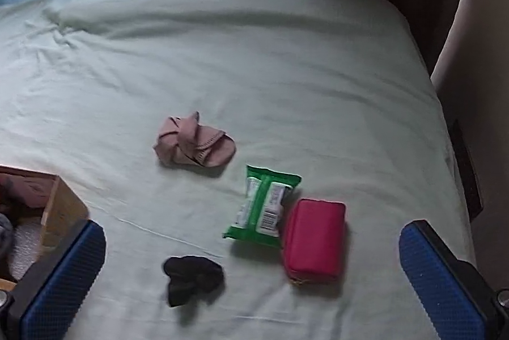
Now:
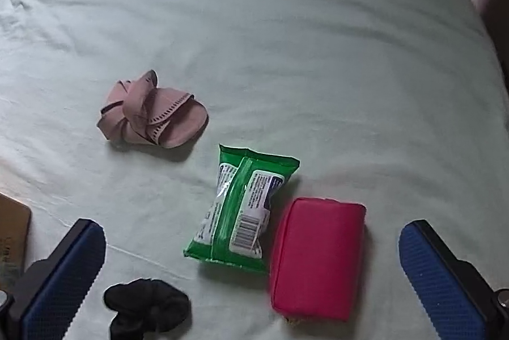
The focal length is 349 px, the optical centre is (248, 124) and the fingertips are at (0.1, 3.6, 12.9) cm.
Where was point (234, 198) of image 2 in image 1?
[258, 199]
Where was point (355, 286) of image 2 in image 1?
[341, 256]
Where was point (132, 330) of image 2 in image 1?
[186, 288]
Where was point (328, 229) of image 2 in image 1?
[322, 219]
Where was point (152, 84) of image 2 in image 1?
[196, 121]
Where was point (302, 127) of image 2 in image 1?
[303, 158]
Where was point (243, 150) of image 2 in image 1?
[263, 170]
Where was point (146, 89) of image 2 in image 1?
[195, 124]
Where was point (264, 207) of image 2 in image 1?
[280, 204]
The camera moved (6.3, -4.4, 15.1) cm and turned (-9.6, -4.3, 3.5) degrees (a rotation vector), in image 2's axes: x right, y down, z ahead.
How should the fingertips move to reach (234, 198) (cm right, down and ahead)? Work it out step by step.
Same point in image 1: (258, 199)
Lens distortion: small
Without the rotation = (258, 199) rotated by (9.6, 4.3, -3.5) degrees = (287, 138)
Disparity in y = 138 − 198 = -60 px
Pixels from centre = 138 − 124 = 14 px
Depth = (focal length × move down − pixels from centre × move ahead) / disparity = (349 × (-4.4) − 14 × 15.1) / (-60) = (-1535.6 − 211.4) / (-60) = -1747 / (-60) = 29.1 cm
Right of the camera = (x − centre x) × depth / focal length = (234 − 248) × 29.1 / 349 = -1.2 cm
Down from the camera = (y − centre y) × depth / focal length = (198 − 124) × 29.1 / 349 = 6.2 cm
Offset = (right, down, depth) − fingertips = (-1.2, 6.2, 29.1) − (0.1, 3.6, 12.9) = (-1.3, 2.6, 16.2) cm
Is that point where the fingertips would close? no
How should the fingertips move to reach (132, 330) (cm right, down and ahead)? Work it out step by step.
Same point in image 1: (186, 288)
Lens distortion: too large to triangulate
Estimated depth ≈ 24.0 cm
Right of the camera ≈ -9.6 cm
Down from the camera ≈ 17.0 cm
Offset = (right, down, depth) − fingertips = (-9.6, 17.0, 24.0) − (0.1, 3.6, 12.9) = (-9.7, 13.4, 11.1) cm
Is that point where the fingertips would close? no
